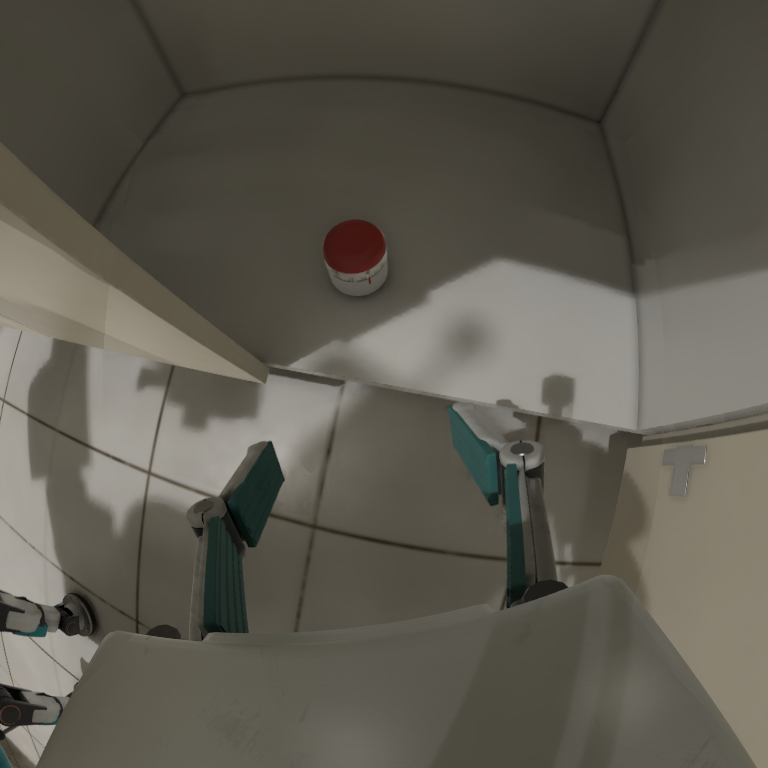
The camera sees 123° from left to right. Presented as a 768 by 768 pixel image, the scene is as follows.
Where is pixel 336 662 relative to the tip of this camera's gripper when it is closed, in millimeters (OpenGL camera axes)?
(3, -4, 129)

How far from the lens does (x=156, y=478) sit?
0.50 metres

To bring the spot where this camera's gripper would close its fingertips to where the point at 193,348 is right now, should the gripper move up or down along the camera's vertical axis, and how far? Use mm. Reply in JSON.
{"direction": "up", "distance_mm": 63}

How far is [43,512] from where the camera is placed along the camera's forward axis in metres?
0.49

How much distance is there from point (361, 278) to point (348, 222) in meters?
0.06

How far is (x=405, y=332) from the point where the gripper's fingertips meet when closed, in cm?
21.0

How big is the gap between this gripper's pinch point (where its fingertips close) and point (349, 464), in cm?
33.9

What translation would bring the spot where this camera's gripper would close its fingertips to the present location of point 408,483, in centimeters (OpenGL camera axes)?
(4.4, -10.4, -31.9)

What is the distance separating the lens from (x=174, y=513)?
0.49 meters

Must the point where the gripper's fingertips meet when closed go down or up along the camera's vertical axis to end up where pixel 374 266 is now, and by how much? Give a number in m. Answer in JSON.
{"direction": "up", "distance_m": 0.144}

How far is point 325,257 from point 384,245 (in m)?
0.06

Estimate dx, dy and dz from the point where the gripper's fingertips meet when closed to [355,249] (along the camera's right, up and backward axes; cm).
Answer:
(-1.6, 15.8, -14.2)

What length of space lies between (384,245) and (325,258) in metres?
0.06

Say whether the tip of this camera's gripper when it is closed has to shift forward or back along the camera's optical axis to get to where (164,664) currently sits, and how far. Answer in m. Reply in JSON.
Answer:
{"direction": "back", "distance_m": 0.131}

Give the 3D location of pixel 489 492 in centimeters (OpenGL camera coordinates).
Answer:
(4.0, -4.2, -12.9)

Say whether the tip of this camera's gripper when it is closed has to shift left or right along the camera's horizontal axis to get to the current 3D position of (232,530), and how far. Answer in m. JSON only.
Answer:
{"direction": "left", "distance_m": 0.049}

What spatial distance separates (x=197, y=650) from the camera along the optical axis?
42mm

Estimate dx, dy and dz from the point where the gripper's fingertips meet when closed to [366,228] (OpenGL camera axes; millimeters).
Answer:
(-7, 182, -147)

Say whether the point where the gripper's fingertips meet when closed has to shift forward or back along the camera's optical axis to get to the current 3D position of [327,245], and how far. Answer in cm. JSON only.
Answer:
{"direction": "forward", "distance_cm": 14.7}

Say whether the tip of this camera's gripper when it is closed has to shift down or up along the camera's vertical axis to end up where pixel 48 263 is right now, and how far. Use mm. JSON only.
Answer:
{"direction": "up", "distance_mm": 95}
